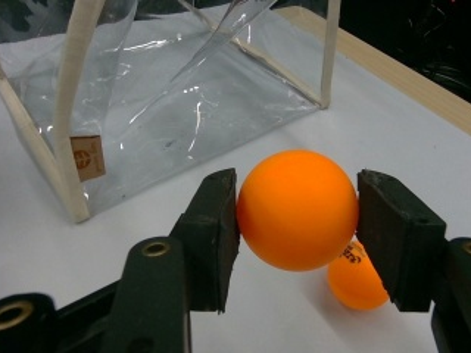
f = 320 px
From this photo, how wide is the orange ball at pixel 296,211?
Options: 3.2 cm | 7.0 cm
3.2 cm
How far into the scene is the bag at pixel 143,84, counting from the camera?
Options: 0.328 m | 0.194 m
0.328 m
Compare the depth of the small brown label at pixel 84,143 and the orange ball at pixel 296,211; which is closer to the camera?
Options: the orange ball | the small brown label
the orange ball
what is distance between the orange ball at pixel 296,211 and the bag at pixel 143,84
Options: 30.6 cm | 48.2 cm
30.6 cm
